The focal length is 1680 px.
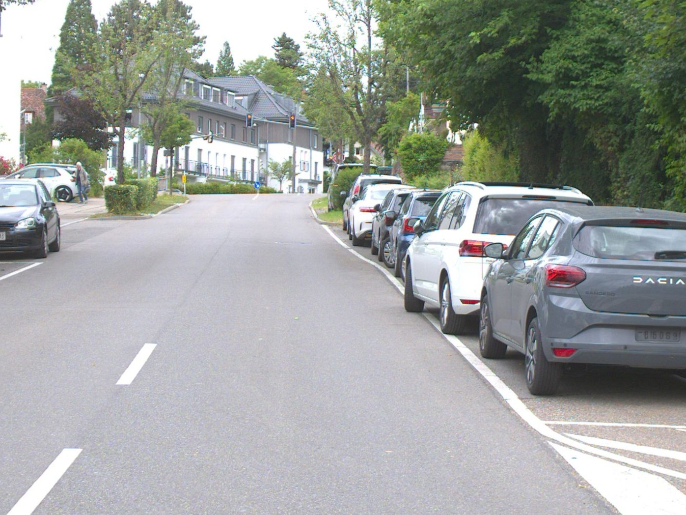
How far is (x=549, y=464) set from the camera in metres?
10.4

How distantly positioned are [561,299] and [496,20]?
17.3 meters

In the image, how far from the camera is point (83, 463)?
9.85 meters

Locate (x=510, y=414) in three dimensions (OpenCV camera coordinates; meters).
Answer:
(1.25, 1.16, 12.55)

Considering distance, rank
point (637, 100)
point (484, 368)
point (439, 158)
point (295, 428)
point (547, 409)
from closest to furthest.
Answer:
point (295, 428)
point (547, 409)
point (484, 368)
point (637, 100)
point (439, 158)

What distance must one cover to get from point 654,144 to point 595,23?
2.60m

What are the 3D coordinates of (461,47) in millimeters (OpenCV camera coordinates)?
(2091, -3660, 29595)

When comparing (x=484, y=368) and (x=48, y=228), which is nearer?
(x=484, y=368)

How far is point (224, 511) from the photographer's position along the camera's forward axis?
850cm

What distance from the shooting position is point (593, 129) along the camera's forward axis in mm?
31105

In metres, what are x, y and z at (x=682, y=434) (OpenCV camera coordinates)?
(2.37, 1.23, 11.82)

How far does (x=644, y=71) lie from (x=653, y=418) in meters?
13.2

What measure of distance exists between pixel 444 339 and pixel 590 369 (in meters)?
4.21

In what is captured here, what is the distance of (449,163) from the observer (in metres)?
73.8

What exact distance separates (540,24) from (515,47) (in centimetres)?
108

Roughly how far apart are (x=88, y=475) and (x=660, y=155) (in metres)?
17.6

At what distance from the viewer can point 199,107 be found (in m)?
69.4

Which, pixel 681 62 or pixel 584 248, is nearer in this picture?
pixel 584 248

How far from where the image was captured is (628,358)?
12.9 m

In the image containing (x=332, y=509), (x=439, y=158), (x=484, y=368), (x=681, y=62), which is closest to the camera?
(x=332, y=509)

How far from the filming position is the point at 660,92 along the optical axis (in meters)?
23.1

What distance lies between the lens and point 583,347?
12993 mm
